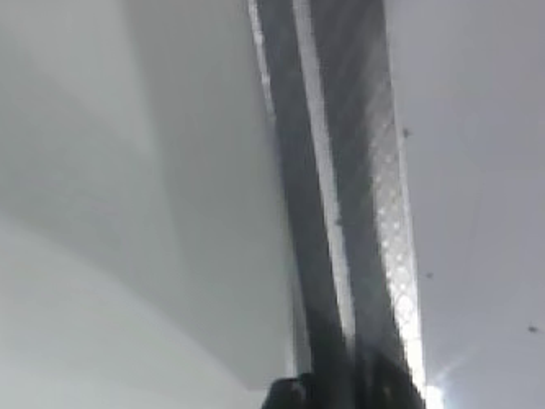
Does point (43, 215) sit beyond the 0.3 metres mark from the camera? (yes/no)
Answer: no
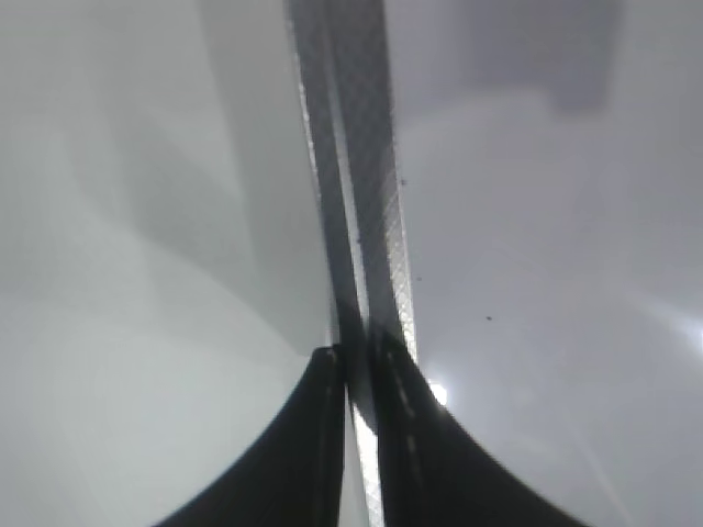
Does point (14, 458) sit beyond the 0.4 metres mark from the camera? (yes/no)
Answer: no
